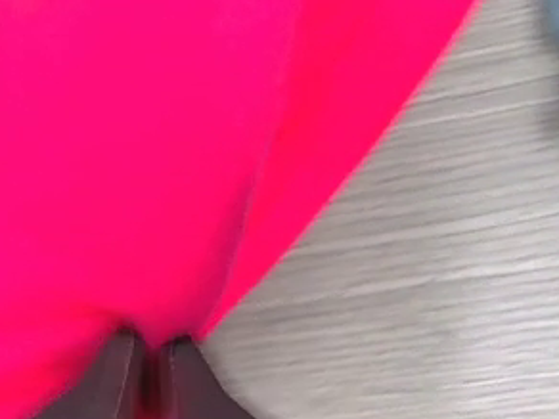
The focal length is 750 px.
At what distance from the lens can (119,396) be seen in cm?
10.2

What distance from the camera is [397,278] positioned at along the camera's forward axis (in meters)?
0.225

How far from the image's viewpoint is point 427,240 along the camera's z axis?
22.4 centimetres

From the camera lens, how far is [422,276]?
0.225 metres

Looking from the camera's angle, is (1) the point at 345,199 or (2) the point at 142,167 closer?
(2) the point at 142,167

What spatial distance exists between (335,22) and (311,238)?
0.062 m

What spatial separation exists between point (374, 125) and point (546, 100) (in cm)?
5.2

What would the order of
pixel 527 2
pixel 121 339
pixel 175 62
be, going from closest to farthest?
pixel 121 339 → pixel 175 62 → pixel 527 2

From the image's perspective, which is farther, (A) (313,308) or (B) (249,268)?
(A) (313,308)

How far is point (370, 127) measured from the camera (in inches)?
8.11

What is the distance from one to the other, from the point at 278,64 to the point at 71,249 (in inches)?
3.02

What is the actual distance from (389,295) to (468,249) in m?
0.025

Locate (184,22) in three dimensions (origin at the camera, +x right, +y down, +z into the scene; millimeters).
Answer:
(-25, -49, 199)

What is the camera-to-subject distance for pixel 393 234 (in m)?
0.225

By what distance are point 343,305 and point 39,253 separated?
91mm

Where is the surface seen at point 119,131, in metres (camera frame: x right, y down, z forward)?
(-0.044, -0.022, 0.204)

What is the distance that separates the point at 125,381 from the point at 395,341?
129 mm

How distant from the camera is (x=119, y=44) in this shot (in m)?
0.203

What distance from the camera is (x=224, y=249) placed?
19.6 centimetres

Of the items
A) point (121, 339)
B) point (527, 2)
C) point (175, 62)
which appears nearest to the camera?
point (121, 339)

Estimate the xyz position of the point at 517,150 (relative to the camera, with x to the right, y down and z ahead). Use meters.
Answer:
(0.066, -0.016, 0.223)

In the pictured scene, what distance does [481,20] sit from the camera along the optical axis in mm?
224

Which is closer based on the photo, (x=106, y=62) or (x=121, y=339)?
(x=121, y=339)
